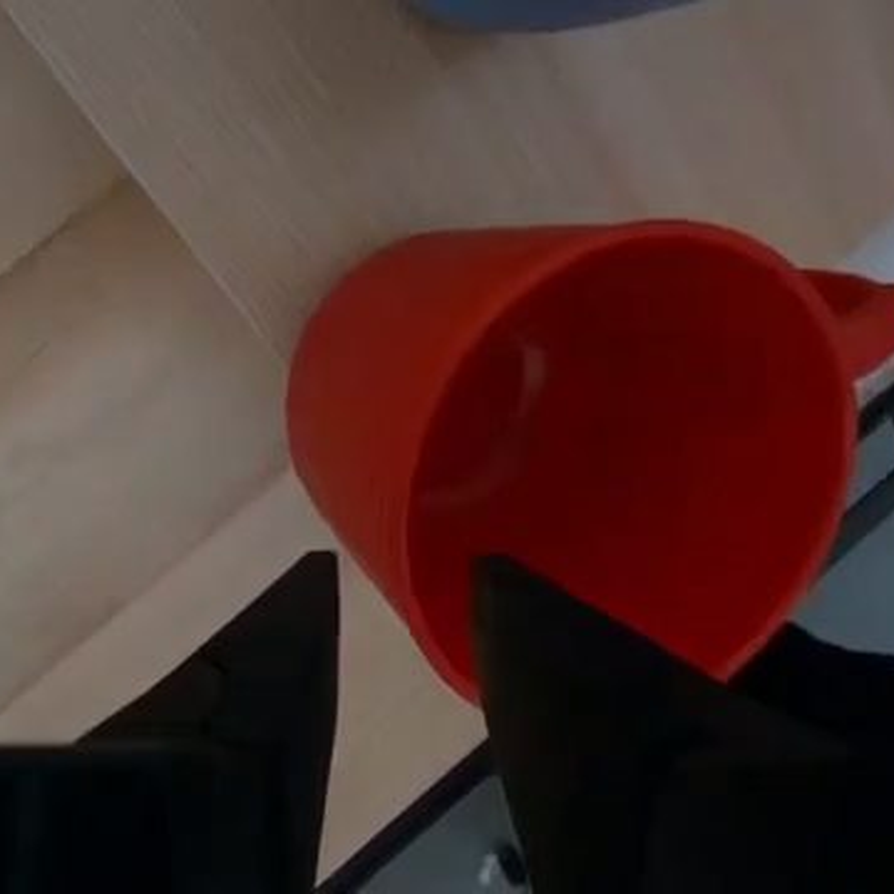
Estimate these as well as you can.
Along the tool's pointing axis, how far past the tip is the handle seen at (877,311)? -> about 5.5 cm
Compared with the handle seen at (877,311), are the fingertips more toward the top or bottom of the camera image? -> bottom
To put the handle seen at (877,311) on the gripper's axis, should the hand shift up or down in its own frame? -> up
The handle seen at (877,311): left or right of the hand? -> right
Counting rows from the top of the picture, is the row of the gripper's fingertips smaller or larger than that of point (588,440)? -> larger
